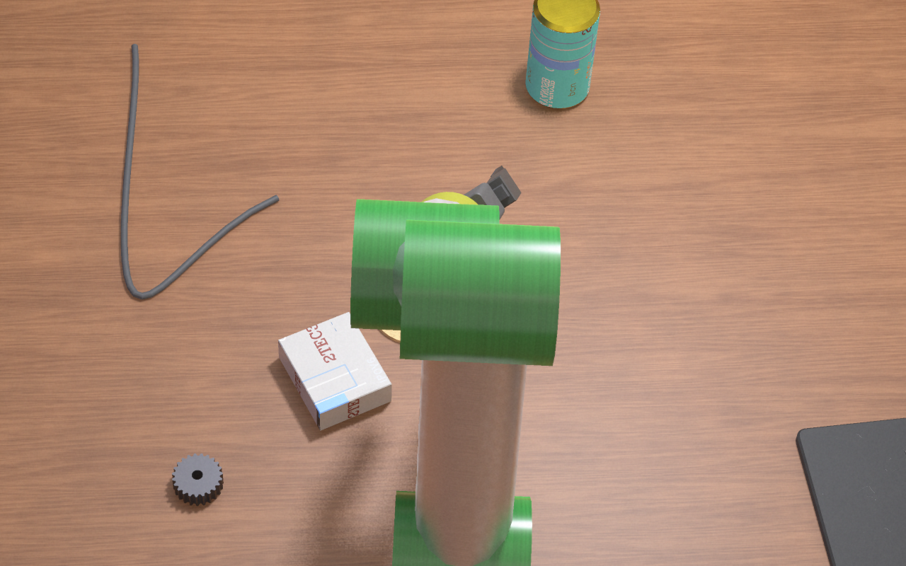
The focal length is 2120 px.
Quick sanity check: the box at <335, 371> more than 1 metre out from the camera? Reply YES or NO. YES
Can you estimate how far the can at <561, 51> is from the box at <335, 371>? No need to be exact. approx 0.4 metres
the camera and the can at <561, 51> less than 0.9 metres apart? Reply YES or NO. NO
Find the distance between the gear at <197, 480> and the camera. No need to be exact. About 1.9 metres from the camera.
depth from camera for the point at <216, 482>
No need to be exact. 1.9 metres from the camera.
